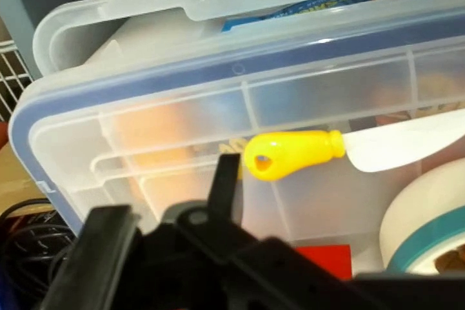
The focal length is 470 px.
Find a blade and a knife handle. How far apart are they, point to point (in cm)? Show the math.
Blade: pixel (384, 147), depth ≈ 26.2 cm
Knife handle: pixel (281, 152), depth ≈ 25.7 cm
Difference in the image plane ≈ 5.7 cm
Depth difference = 26.2 - 25.7 = 0.5 cm
Total distance = sqrt(difference in the image plane^2 + depth difference^2) = sqrt(5.7^2 + 0.5^2) = 5.7 cm
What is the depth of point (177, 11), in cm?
34.1
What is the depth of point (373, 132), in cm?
26.0
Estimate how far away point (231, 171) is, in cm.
14.1
